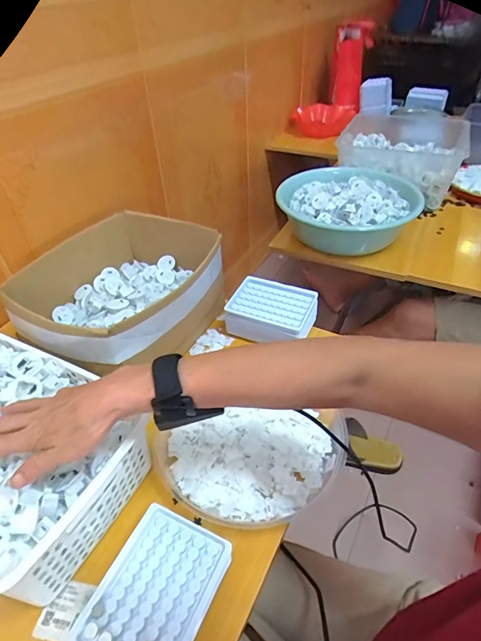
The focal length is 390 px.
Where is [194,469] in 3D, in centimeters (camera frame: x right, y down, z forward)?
(-5.4, 17.8, 46.8)

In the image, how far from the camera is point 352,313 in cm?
148.0

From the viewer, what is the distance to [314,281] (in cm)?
151.4

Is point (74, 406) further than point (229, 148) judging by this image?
No

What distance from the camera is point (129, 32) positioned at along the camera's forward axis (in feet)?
2.393

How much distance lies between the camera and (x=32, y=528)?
0.340m

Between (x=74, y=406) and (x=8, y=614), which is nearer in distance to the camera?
(x=74, y=406)

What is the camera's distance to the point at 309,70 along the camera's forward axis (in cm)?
123.6

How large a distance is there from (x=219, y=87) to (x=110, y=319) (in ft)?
2.717

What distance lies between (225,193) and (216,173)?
10.8cm

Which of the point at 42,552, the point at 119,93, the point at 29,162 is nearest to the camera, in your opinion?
the point at 42,552

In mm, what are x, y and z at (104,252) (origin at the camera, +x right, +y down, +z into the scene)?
(-253, -127, 726)

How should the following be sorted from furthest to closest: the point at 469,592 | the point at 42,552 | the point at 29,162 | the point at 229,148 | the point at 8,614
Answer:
the point at 229,148
the point at 29,162
the point at 8,614
the point at 42,552
the point at 469,592

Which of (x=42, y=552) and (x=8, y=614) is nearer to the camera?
(x=42, y=552)

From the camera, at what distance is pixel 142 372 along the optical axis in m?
0.354

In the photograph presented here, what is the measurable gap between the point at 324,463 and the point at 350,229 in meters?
0.455

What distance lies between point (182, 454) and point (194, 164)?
0.876 m

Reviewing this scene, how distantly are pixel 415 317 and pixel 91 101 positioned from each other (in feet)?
2.672

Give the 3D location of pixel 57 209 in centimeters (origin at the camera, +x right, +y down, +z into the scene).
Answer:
(-34.7, -21.1, 74.3)

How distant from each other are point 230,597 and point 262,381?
0.818 feet

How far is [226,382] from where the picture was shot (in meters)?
0.328

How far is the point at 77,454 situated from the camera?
1.134 feet

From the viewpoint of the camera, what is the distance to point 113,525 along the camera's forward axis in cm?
44.4
